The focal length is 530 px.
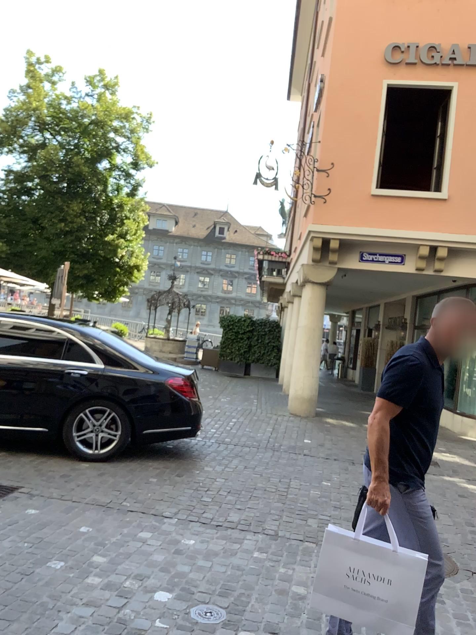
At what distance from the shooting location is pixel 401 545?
2289mm

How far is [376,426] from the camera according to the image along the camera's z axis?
233 cm

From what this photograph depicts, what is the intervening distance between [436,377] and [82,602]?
2.15m

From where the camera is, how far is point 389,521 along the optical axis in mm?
2303

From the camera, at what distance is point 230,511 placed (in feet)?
14.9

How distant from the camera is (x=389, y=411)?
7.79 feet

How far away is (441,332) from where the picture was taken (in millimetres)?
2391

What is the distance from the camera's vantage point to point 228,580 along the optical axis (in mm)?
3254

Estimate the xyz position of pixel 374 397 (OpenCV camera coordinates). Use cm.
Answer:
(60, 36, 235)

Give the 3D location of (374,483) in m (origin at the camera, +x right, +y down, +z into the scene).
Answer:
(0.58, 0.72, 2.28)

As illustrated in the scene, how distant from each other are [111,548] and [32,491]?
1.37 meters

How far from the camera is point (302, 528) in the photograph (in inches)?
167

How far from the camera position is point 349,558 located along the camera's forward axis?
2205 mm

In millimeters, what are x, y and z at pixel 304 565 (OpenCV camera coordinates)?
(442, 1674, 3568)
